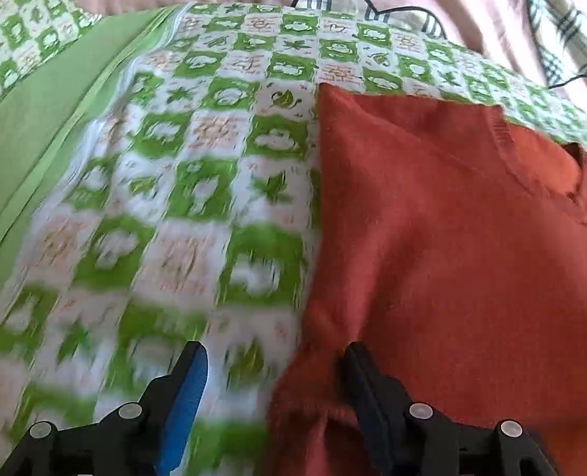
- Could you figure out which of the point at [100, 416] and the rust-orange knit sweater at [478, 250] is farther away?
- The rust-orange knit sweater at [478, 250]
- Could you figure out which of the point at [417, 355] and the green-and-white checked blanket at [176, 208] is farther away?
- The green-and-white checked blanket at [176, 208]
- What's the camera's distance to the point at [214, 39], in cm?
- About 27.8 centimeters
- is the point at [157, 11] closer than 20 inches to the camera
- Yes
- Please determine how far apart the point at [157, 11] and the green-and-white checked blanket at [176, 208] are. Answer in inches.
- About 13.4 inches
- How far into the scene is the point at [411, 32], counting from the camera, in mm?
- About 316 millimeters
